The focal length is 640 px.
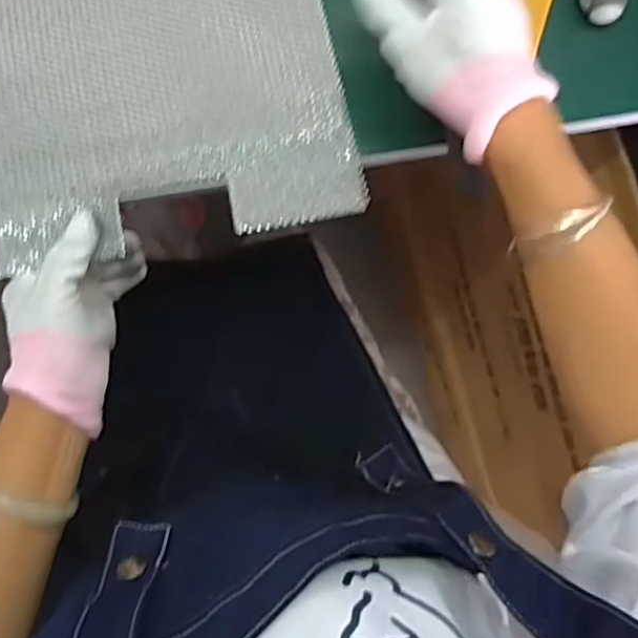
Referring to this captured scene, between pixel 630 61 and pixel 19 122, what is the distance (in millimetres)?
430

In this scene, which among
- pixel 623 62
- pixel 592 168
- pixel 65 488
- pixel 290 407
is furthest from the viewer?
pixel 290 407

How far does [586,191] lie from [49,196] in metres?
0.33

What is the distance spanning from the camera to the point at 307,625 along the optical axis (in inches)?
11.30

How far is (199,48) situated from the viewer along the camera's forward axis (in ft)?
1.38

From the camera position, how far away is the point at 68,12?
0.40m

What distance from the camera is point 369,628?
0.28 m

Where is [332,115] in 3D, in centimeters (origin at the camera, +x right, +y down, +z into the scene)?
(0.8, -14.1, 42.0)

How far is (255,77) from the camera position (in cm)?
42.2

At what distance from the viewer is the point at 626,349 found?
0.35m

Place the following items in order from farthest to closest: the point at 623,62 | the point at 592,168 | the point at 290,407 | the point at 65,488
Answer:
the point at 290,407 → the point at 592,168 → the point at 623,62 → the point at 65,488

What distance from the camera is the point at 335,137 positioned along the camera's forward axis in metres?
0.42

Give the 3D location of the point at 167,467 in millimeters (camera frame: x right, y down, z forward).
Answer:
(-131, 117, 576)

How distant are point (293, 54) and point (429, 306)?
616 millimetres

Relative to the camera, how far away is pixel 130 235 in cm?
42.0

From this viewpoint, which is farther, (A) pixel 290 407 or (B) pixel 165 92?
(A) pixel 290 407

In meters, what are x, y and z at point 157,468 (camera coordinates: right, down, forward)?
(-0.139, 0.118, 0.575)

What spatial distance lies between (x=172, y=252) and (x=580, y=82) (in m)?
0.50

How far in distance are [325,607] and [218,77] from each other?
12.54 inches

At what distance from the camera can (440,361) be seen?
1023 mm

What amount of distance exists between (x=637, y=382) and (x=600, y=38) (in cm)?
25.6

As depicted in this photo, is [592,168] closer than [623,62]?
No
